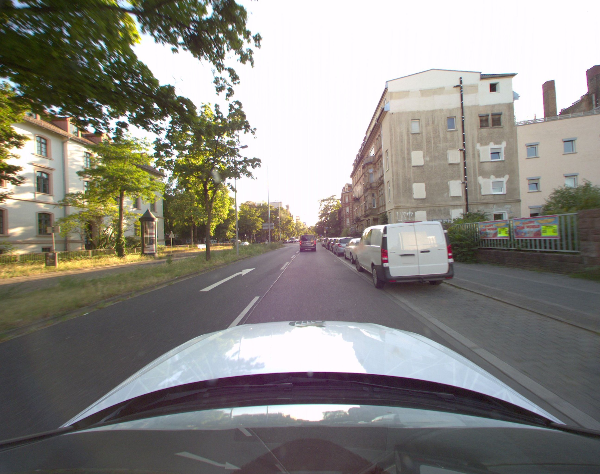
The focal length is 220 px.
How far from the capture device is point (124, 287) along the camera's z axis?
20.6 feet

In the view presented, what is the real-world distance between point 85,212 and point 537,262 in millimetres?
31751

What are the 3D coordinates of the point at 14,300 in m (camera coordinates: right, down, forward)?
(-6.62, 1.45, 5.14)

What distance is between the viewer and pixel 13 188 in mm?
20475

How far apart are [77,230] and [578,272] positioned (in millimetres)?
37965

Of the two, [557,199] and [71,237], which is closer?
[557,199]

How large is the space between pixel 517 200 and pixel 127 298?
3382 cm

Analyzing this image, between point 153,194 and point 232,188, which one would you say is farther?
point 153,194

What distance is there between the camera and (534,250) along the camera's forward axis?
7.48 meters

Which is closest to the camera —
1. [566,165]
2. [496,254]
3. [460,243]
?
[496,254]

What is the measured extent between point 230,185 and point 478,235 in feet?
41.3

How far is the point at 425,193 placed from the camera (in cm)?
2504

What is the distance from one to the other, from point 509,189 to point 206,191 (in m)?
30.5

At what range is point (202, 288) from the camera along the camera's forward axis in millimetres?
6896

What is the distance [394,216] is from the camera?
25.3 m

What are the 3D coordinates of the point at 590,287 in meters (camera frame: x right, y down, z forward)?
(6.38, 1.14, 5.00)

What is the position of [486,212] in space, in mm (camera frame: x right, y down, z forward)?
(19795, -2442, 24346)

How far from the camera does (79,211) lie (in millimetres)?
25554

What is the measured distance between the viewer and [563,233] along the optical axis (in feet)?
24.2

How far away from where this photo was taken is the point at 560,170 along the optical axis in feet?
77.2

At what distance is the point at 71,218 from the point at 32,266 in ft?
28.0

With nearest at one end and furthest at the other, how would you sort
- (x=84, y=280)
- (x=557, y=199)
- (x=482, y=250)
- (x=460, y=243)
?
(x=84, y=280)
(x=482, y=250)
(x=460, y=243)
(x=557, y=199)

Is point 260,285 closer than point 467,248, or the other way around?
point 260,285
